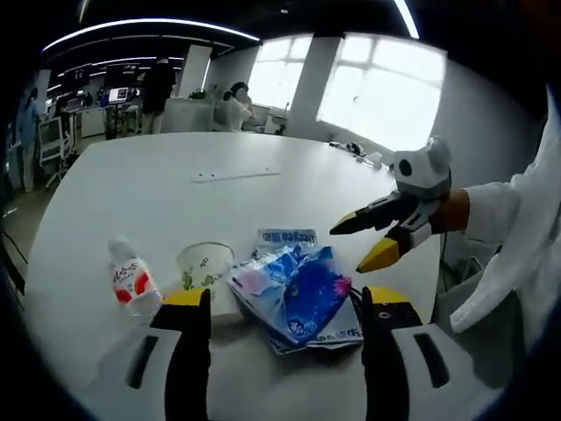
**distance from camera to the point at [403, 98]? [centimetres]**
175.3 cm.

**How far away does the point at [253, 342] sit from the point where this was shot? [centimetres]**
16.2 cm.

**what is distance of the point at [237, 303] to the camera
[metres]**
0.152 m.

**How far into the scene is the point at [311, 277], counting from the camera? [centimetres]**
20.1 cm.

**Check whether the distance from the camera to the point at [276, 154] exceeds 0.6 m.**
Yep.

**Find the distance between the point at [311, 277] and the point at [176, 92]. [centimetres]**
591.4 cm.

